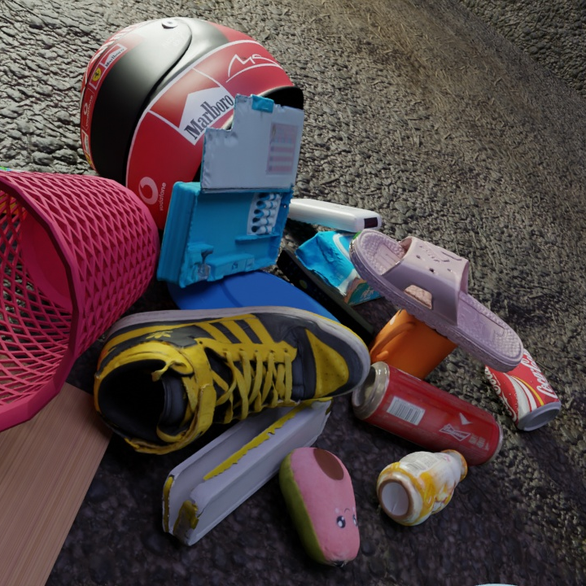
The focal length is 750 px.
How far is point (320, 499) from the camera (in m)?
0.643
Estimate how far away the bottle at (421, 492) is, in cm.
75.6
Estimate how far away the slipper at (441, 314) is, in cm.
84.0
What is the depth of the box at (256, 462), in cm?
66.0
